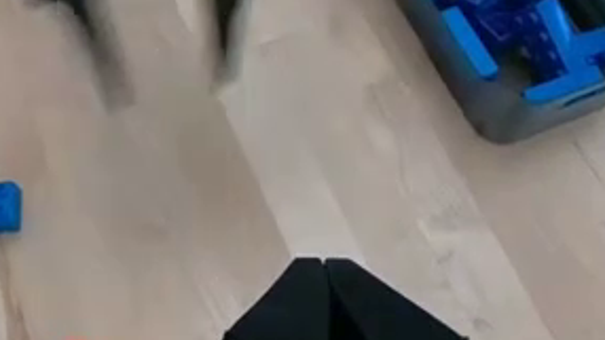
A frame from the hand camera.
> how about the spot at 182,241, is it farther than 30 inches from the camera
no
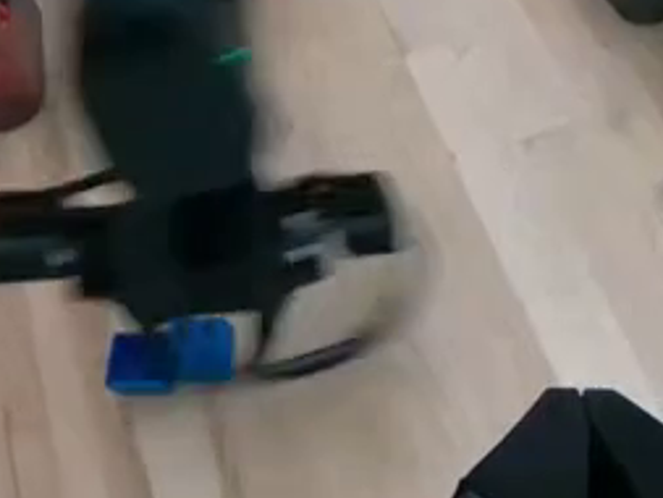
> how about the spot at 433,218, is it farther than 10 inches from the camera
yes
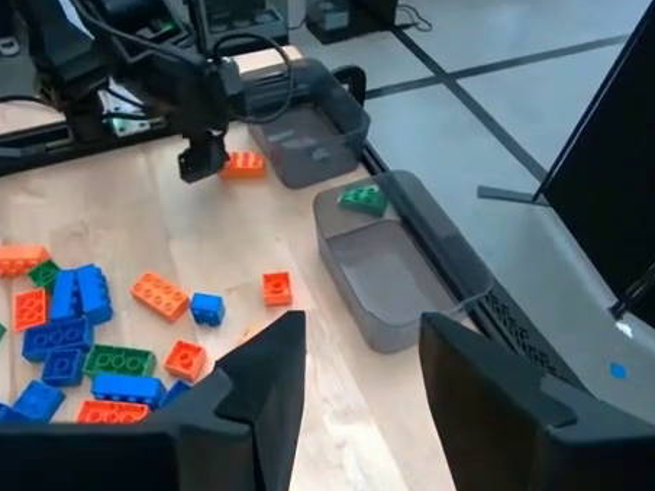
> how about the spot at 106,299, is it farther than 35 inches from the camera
no
